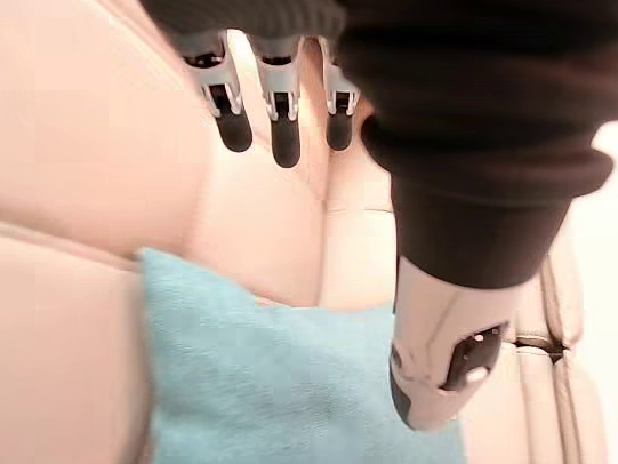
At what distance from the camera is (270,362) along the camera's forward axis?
0.296 meters

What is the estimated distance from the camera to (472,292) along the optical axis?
82mm

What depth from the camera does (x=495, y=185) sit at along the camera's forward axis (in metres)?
0.062

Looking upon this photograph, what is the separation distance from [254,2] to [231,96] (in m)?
0.077

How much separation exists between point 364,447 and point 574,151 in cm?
33.3

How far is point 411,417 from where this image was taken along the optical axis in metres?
0.153

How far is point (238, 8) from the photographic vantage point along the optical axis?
2.75 inches

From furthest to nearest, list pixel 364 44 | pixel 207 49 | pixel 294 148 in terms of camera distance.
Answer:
pixel 294 148 → pixel 207 49 → pixel 364 44

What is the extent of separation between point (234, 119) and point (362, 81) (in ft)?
0.312

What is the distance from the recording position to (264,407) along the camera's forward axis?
0.287 metres

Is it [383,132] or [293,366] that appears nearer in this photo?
[383,132]

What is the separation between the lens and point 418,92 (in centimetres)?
6.2

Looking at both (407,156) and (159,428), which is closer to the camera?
(407,156)

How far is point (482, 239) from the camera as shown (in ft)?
0.230

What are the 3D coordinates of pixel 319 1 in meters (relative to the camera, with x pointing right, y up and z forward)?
(0.002, 0.043, 0.064)

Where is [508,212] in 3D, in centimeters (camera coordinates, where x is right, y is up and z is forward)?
(3.9, 0.4, 6.4)

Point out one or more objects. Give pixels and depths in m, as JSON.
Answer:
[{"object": "blue cushion", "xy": [282, 401], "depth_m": 0.285}]
